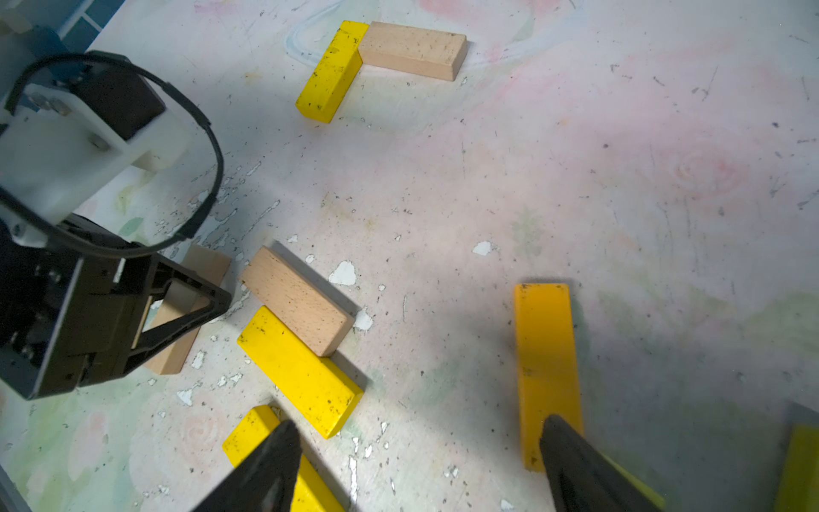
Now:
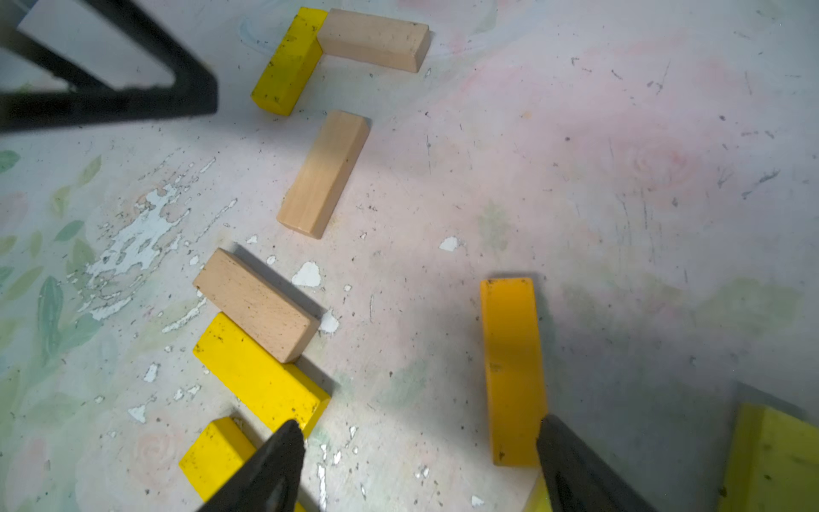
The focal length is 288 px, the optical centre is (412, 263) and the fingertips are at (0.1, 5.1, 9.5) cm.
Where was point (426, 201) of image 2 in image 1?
[459, 206]
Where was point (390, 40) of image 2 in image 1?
[428, 50]
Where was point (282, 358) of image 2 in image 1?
[319, 352]
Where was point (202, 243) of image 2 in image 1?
[247, 241]
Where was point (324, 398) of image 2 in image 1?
[358, 392]
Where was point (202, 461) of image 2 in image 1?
[244, 445]
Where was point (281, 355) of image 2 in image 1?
[319, 349]
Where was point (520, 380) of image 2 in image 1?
[552, 386]
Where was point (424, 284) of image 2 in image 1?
[457, 287]
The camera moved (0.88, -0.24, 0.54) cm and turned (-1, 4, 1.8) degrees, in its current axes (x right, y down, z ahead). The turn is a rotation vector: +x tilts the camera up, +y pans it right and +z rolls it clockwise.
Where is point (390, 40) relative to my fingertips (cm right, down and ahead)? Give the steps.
Match in image 1: (428, 50)
Lens distortion: small
Without the rotation = (428, 50) rotated by (1, -4, -1.8) degrees = (401, 42)
Shift in x = 401 − 390 = 11 px
Pixels from centre = 401 − 412 = -11 px
Depth = (focal length × move right − pixels from centre × move ahead) ÷ shift = (288 × 0.88 − (-11) × 0.54) ÷ 11 = (253.44 − (-5.94)) ÷ 11 = 259.38 ÷ 11 = 23.6 cm
Right of the camera ≈ -1.8 cm
Down from the camera ≈ -17.1 cm
From the fingertips = (right, down, depth) − fingertips = (-1.8, -17.1, 23.6) − (0.1, 5.1, 9.5) = (-1.9, -22.2, 14.1) cm
If I closed now, would that point be between the fingertips? no
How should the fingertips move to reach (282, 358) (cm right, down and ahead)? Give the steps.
Match in image 1: (319, 352)
Lens distortion: small
Without the rotation = (319, 352) rotated by (1, -4, -1.8) degrees = (300, 352)
Shift in x = 300 − 282 = 18 px
Pixels from centre = 300 − 412 = -112 px
Depth = (focal length × move right − pixels from centre × move ahead) ÷ shift = (288 × 0.88 − (-112) × 0.54) ÷ 18 = (253.44 − (-60.48)) ÷ 18 = 313.92 ÷ 18 = 17.4 cm
Right of the camera ≈ -7.9 cm
Down from the camera ≈ 5.3 cm
From the fingertips = (right, down, depth) − fingertips = (-7.9, 5.3, 17.4) − (0.1, 5.1, 9.5) = (-8.0, 0.2, 7.9) cm
If I closed now, would that point be between the fingertips? no
